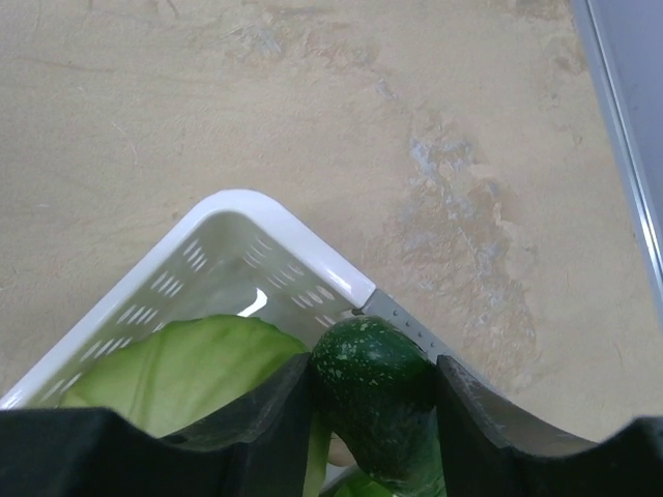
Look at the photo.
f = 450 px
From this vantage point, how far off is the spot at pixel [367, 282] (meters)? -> 0.160 meters
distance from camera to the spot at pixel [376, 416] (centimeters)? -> 12.2 centimeters
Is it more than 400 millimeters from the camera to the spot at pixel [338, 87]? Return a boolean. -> False
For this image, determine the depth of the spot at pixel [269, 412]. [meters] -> 0.090 meters
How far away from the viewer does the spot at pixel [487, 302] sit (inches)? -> 10.4 inches
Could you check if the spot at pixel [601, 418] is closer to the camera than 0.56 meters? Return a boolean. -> True
